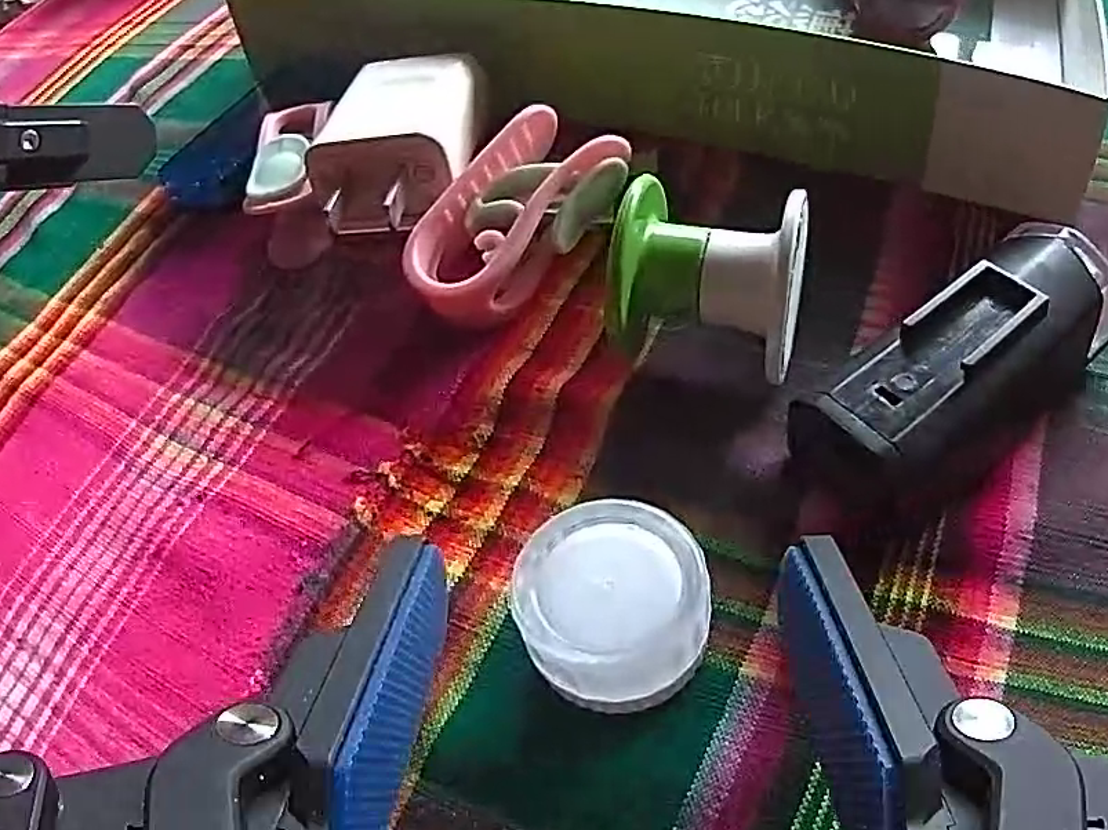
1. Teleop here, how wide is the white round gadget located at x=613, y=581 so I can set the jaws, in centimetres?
2.7 cm
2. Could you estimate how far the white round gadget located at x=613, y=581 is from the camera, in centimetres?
11.3 cm
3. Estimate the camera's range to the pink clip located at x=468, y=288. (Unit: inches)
6.1 in
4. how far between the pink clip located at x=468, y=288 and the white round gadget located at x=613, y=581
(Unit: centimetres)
6.5 cm
